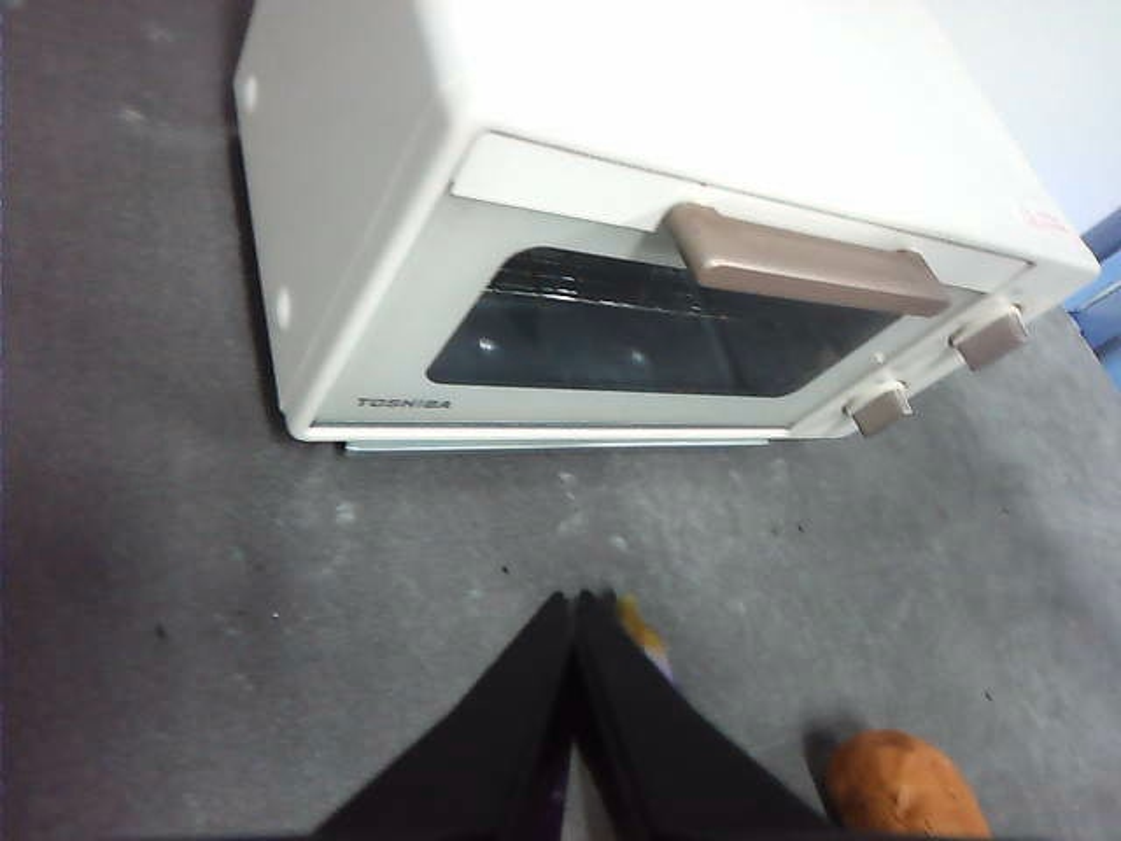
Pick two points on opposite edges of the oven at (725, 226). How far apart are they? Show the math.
Real span ≈ 38.9 cm
Opposite edges: (253, 226), (1071, 226)
Span in pixels = 1071 − 253 = 818 px
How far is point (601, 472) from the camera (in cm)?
44.5
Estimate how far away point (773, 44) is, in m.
0.31
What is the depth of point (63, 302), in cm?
33.7
